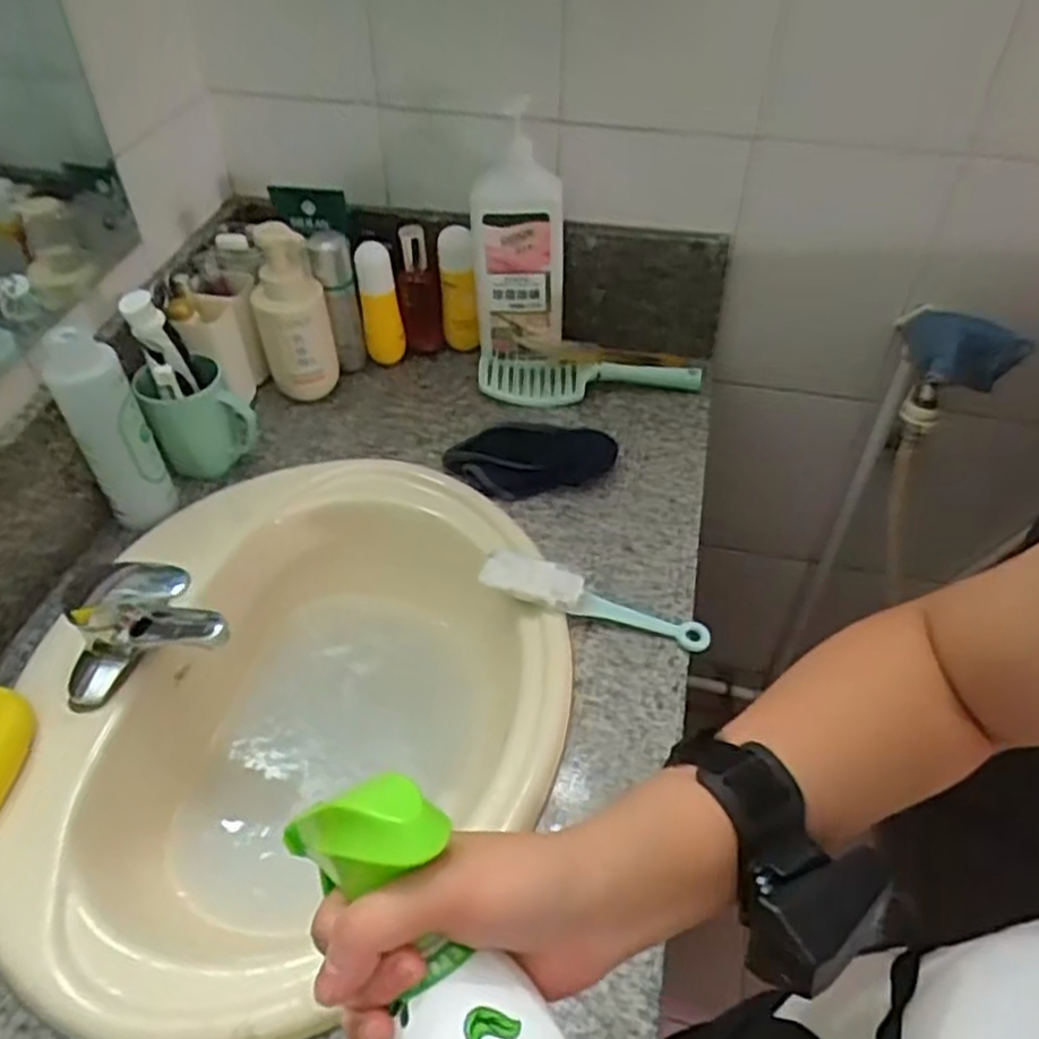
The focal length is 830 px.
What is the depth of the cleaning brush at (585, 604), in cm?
75.0
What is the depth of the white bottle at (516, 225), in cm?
92.8
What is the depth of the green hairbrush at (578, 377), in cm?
97.5
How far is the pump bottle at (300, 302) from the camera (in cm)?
93.3
